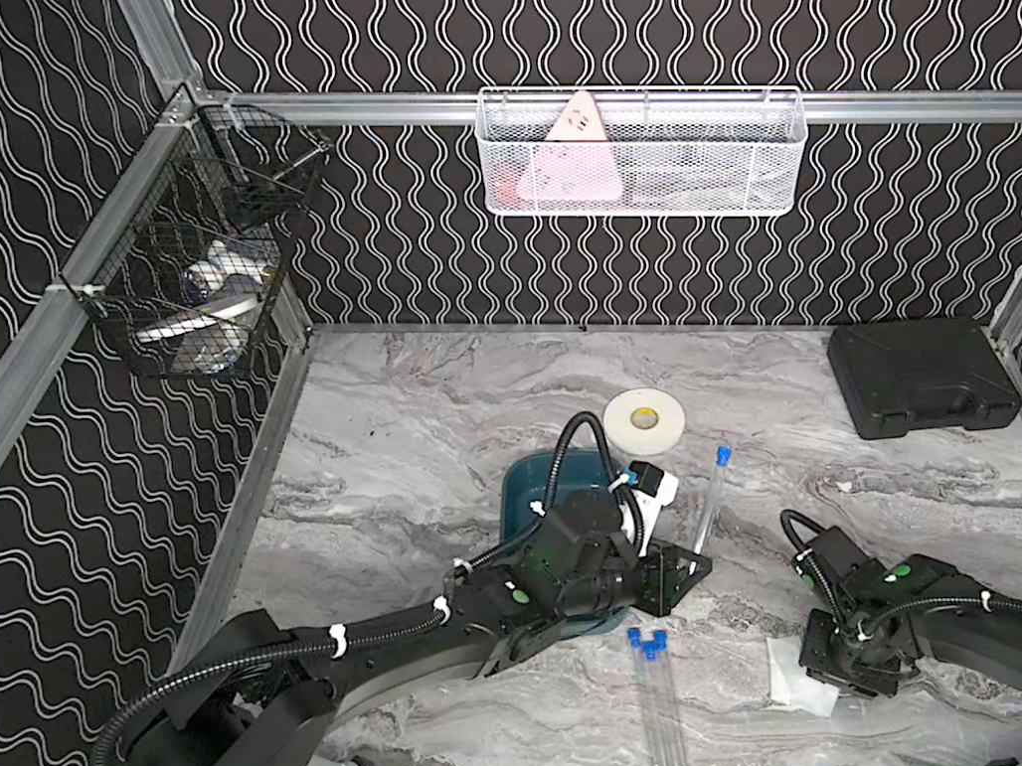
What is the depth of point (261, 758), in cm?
42.9
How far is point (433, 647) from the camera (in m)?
0.542
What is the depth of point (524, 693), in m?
0.866
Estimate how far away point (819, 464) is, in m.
1.070
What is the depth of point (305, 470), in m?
1.068
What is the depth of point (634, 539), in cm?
70.4
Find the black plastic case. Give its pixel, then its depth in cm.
(899, 376), 111.0 cm
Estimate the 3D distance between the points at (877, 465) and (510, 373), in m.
0.572
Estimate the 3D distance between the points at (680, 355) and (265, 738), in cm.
86.8
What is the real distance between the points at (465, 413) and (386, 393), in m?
0.132
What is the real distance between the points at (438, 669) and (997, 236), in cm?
102.8
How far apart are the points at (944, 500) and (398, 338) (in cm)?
87.6
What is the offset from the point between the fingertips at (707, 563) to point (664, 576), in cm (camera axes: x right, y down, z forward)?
-5.3, -0.7, -9.4
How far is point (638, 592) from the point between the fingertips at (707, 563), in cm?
11.3
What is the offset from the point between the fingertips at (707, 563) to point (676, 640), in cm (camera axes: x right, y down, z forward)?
-2.5, 11.4, 9.7
